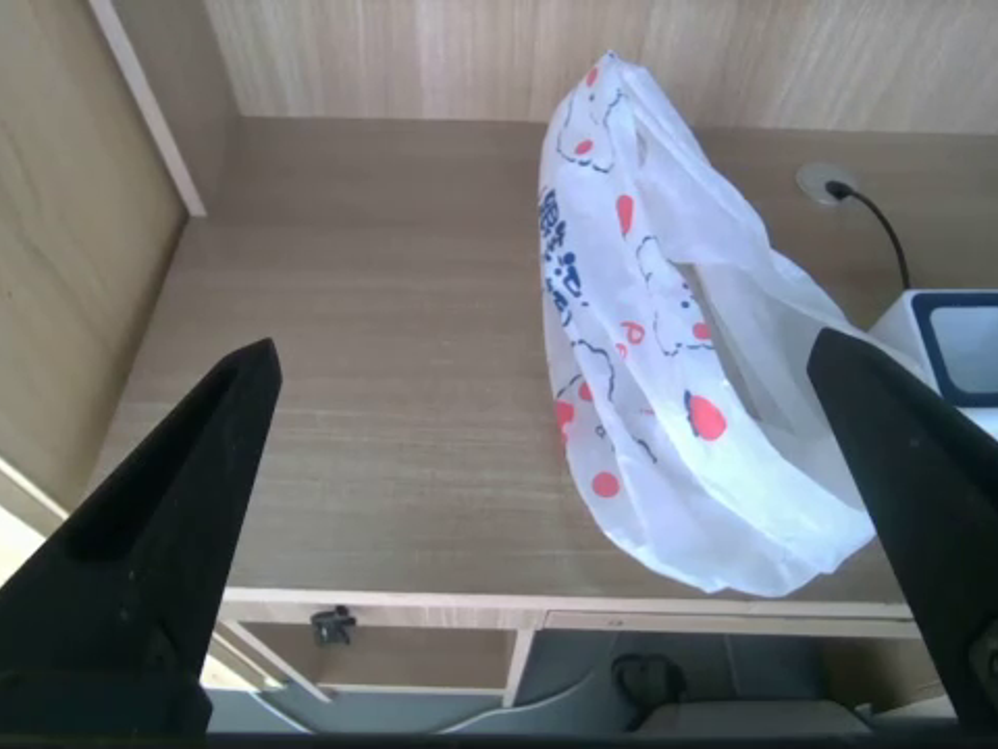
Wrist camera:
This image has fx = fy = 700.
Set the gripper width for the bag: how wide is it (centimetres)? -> 21.4 cm
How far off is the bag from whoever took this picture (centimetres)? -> 39.5 cm
